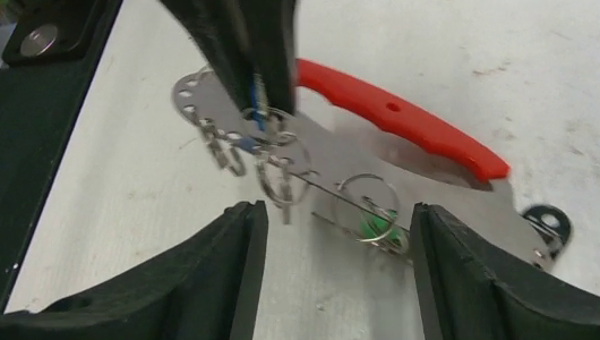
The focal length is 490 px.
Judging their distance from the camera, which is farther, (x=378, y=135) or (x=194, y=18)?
(x=378, y=135)

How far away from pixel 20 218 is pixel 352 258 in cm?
20.2

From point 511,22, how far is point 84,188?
0.847 ft

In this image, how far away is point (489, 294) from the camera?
0.08m

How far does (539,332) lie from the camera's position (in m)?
0.06

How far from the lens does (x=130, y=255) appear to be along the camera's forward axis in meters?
0.26

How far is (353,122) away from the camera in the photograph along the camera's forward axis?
255mm

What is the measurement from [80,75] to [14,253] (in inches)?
4.97

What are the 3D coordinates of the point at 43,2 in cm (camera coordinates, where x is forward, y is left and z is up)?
(39.7, 19.9, 13.0)

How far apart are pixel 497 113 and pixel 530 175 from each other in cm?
3.6

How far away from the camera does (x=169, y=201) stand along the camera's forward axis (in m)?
0.27

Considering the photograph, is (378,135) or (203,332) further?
(378,135)

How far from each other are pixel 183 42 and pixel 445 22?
170 millimetres

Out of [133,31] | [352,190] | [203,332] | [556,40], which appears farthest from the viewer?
[133,31]

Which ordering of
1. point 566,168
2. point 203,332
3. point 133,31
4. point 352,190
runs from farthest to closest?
point 133,31 > point 566,168 > point 352,190 > point 203,332

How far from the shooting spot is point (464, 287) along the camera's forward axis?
0.309 feet

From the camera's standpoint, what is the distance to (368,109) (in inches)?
8.21

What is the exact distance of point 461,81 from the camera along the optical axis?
0.807 ft

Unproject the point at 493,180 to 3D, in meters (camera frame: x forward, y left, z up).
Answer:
(0.211, -0.086, -0.005)

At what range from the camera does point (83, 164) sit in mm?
307

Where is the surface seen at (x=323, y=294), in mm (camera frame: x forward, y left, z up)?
(218, -11, -54)

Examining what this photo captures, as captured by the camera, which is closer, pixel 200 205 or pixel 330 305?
pixel 330 305

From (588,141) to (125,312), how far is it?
20.9 cm
